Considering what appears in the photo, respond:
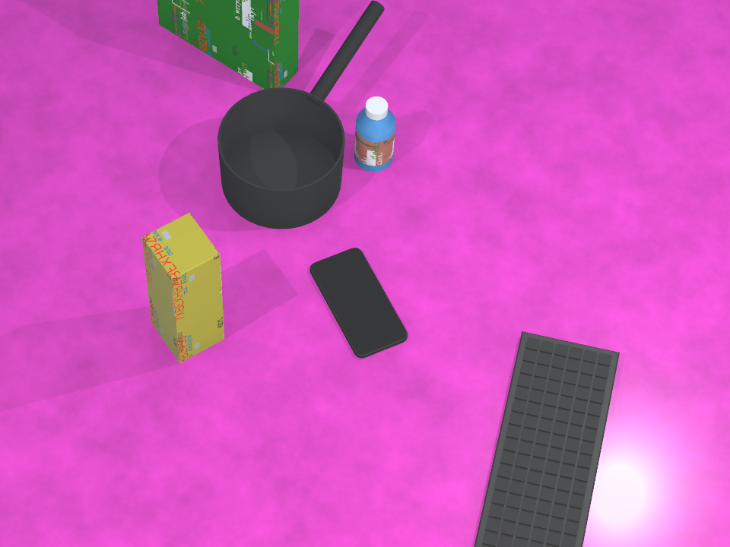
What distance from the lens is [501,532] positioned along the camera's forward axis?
2.495 m

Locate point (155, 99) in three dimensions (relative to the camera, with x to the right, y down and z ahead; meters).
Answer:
(-0.294, -0.245, 2.846)

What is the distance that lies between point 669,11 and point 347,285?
0.674 m

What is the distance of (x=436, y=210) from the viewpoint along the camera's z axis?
2.763 m

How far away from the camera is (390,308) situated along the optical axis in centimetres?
266.9

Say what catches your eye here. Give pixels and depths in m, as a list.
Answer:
- phone (358,302): 2.672 m
- box (184,287): 2.480 m

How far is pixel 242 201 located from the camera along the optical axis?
8.896ft

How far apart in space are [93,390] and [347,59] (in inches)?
22.49

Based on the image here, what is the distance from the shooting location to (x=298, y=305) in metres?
2.677

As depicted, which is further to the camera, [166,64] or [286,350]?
[166,64]

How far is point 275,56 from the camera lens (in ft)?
9.132

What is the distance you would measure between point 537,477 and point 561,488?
0.033m

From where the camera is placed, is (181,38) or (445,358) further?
(181,38)

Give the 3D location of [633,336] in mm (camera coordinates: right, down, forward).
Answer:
(353, 83, 2669)

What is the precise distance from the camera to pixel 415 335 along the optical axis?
2.658 m

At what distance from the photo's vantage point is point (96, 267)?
269.7cm

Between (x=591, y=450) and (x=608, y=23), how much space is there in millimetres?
707
